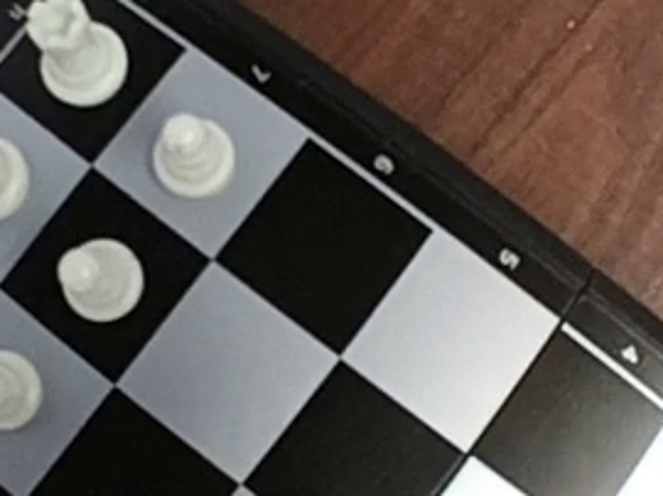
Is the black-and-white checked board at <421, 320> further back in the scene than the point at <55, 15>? yes
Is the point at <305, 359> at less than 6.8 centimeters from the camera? no
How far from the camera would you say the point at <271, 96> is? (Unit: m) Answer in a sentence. The distance between the lens and the point at <271, 96> is 0.167 meters.
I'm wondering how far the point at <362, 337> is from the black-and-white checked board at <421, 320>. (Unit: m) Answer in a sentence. The estimated distance from the point at <362, 337> to the black-and-white checked board at <421, 320> is 0.012 meters.
